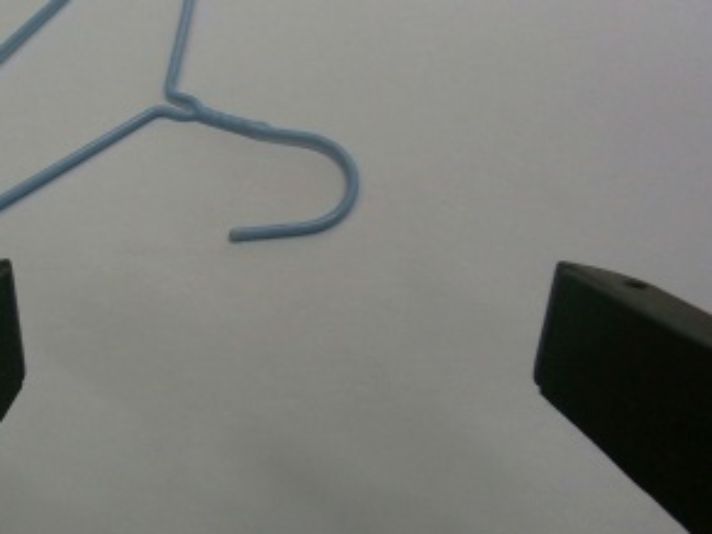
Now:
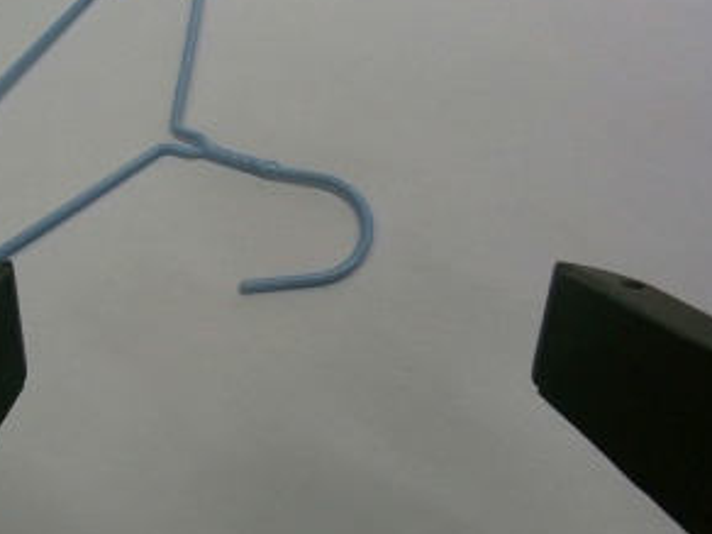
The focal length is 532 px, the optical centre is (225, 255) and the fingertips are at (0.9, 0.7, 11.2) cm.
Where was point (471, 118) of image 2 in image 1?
[455, 88]
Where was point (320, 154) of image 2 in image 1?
[308, 117]
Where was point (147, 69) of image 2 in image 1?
[143, 40]
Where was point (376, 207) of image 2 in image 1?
[362, 164]
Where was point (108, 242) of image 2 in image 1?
[101, 195]
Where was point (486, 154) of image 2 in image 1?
[469, 120]
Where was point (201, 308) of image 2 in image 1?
[190, 255]
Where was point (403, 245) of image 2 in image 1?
[388, 198]
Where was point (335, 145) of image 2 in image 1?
[323, 108]
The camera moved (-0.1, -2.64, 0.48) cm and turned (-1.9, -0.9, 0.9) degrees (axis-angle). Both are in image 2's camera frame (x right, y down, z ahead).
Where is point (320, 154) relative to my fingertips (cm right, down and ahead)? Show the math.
In image 1: (308, 117)
Lens distortion: small
With the camera's turn undone = (308, 117) rotated by (1.9, 0.9, -0.9) degrees = (315, 96)
Parallax in y = 96 - 154 = -58 px
Pixels from centre = 96 - 255 = -159 px
Depth = (focal length × move down - pixels from centre × move ahead) / parallax = (532 × (-2.64) - (-159) × 0.48) / (-58) = (-1404.48 - (-76.32)) / (-58) = -1328.16 / (-58) = 22.9 cm
Right of the camera = (x - centre x) × depth / focal length = (320 - 225) × 22.9 / 532 = 4.1 cm
Down from the camera = (y - centre y) × depth / focal length = (154 - 255) × 22.9 / 532 = -4.3 cm
Offset = (right, down, depth) - fingertips = (4.1, -4.3, 22.9) - (0.9, 0.7, 11.2) = (3.2, -5.0, 11.7) cm
Between the fingers? no
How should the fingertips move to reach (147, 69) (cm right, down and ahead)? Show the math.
In image 1: (143, 40)
Lens distortion: small
With the camera's turn undone = (143, 40) rotated by (1.9, 0.9, -0.9) degrees = (147, 21)
Parallax in y = 21 - 69 = -48 px
Pixels from centre = 21 - 255 = -234 px
Depth = (focal length × move down - pixels from centre × move ahead) / parallax = (532 × (-2.64) - (-234) × 0.48) / (-48) = (-1404.48 - (-112.32)) / (-48) = -1292.16 / (-48) = 26.9 cm
Right of the camera = (x - centre x) × depth / focal length = (147 - 225) × 26.9 / 532 = -3.9 cm
Down from the camera = (y - centre y) × depth / focal length = (69 - 255) × 26.9 / 532 = -9.4 cm
Offset = (right, down, depth) - fingertips = (-3.9, -9.4, 26.9) - (0.9, 0.7, 11.2) = (-4.8, -10.1, 15.7) cm
Between the fingers? no
